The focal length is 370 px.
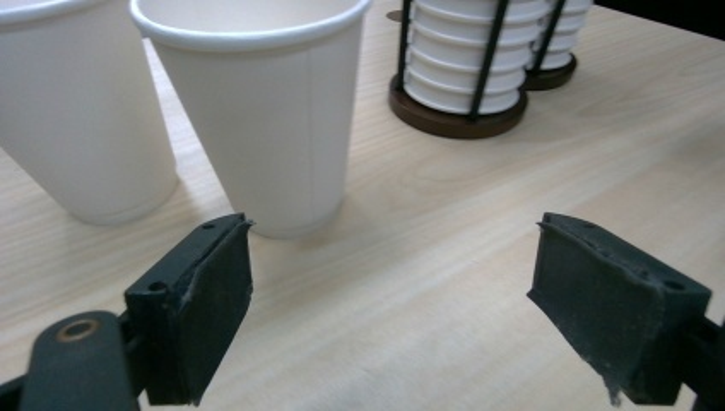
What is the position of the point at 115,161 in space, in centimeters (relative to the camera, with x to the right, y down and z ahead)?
(-11.8, -2.1, 17.7)

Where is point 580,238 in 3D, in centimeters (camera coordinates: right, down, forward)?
(4.8, 0.7, 8.1)

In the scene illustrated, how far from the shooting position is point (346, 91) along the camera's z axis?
151 millimetres

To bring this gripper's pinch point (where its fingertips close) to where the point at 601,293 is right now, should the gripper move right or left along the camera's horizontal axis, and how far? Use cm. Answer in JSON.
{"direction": "right", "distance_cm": 3.9}

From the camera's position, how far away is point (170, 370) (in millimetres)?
67

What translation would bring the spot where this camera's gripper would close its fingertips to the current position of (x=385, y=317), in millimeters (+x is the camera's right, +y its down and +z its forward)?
(0, 41, 49)

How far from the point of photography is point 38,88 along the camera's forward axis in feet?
0.46

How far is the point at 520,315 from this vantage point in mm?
164

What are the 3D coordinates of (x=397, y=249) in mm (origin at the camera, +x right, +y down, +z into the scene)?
(18, 22, 190)

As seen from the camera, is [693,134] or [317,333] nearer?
[317,333]

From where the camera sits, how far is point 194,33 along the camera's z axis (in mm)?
117

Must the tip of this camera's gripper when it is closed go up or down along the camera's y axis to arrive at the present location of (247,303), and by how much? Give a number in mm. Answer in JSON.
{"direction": "down", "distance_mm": 18}

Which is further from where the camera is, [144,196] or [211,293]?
[144,196]

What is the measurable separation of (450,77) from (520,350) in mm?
171

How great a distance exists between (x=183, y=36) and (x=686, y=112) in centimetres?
35.8

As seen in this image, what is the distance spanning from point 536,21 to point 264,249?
0.695 feet

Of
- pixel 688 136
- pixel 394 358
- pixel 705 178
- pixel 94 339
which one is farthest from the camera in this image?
pixel 688 136

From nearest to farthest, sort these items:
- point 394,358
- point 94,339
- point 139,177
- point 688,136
1. point 94,339
2. point 394,358
3. point 139,177
4. point 688,136

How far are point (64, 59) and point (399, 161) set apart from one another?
0.17m

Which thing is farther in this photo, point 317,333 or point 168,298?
point 317,333

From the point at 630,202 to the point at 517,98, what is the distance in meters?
0.10

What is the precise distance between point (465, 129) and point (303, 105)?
150mm

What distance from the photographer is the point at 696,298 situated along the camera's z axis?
61mm

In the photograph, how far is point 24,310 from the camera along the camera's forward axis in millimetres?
162

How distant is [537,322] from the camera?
0.16 metres

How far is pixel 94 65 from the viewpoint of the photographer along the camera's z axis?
0.15 metres

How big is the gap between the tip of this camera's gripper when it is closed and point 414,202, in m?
0.10
